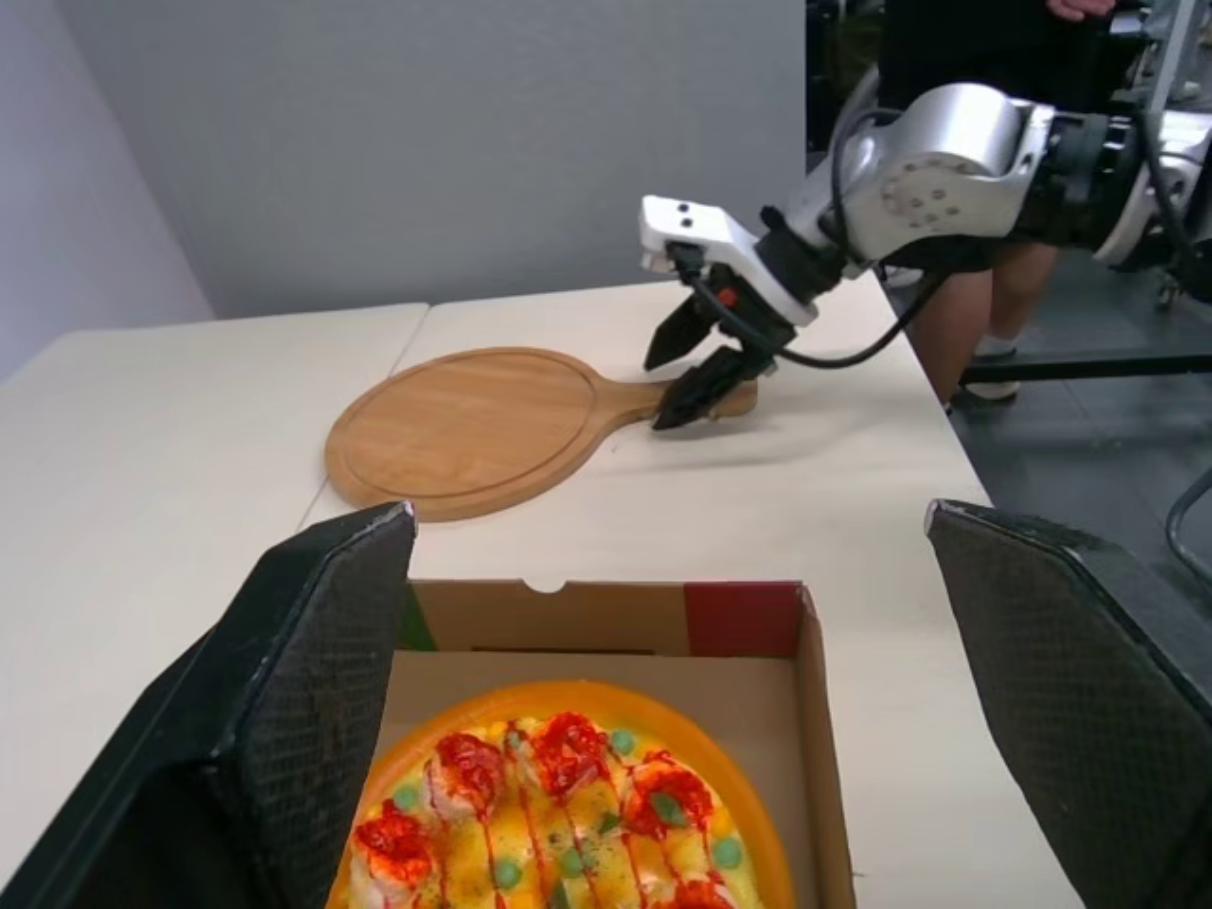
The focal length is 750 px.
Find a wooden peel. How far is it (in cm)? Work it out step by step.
Location: (468, 434)
Opposite edges: (329, 476), (641, 382)
Size in pixels = sqrt((641 - 329)**2 + (476 - 382)**2) = 326 px
Real size ~ 22.0 cm
Depth = focal length * real size / size in pixels = 750 * 22.0 / 326 = 50.6 cm
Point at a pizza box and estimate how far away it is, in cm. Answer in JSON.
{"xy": [730, 654], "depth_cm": 33.2}
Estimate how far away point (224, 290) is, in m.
0.849
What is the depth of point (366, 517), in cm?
9.0
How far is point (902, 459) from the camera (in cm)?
42.4
